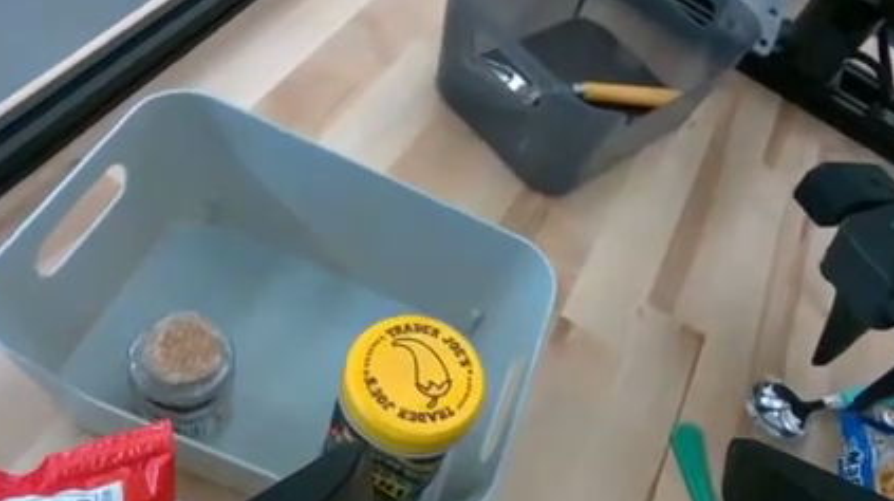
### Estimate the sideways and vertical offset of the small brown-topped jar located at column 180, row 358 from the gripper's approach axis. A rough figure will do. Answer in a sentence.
Aligning the claw with the small brown-topped jar located at column 180, row 358 in the end effector's frame takes 13 centimeters left and 4 centimeters down.

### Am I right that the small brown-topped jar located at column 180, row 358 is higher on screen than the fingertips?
Yes.

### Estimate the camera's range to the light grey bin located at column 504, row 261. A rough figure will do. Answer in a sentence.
The camera's distance to the light grey bin located at column 504, row 261 comes out to 32 centimeters.

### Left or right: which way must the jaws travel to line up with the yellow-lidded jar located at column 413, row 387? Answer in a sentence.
From the hand's current position, the yellow-lidded jar located at column 413, row 387 is to the left.

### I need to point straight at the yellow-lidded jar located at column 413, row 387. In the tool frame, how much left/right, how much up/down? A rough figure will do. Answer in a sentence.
Aligning the claw with the yellow-lidded jar located at column 413, row 387 in the tool frame takes 4 centimeters left and 3 centimeters down.

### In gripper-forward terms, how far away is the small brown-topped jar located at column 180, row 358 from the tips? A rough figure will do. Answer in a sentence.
Ignoring sideways offset, the small brown-topped jar located at column 180, row 358 is ahead of the fingertips along the tool axis by 15 centimeters.

